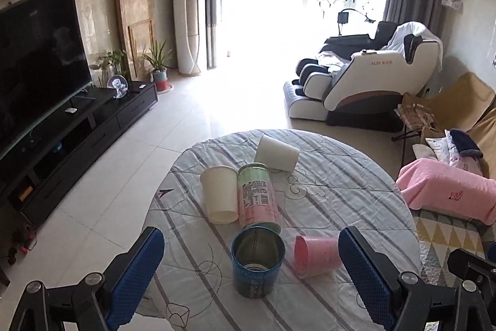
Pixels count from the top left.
What would a ruler say the white cup near (219, 181) is, lengthwise?

around 0.103 m

Of the pink cup near (316, 255) and the white cup near (219, 181), which lies nearer to the camera?

The pink cup is in front.

Let's figure out how wide the white cup near (219, 181) is.

roughly 0.060 m

